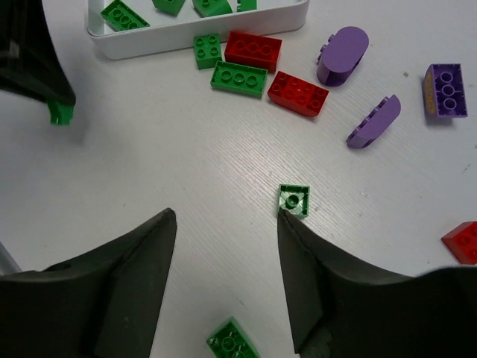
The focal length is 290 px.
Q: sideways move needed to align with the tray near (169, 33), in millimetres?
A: left 78 mm
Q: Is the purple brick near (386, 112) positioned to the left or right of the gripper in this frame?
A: right
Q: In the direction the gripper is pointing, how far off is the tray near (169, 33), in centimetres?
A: 27.4 cm
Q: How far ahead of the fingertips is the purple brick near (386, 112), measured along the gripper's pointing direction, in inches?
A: 6.7 in
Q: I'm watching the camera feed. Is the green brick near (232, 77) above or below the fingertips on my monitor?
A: above
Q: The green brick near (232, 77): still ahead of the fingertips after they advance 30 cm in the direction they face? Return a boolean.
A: false
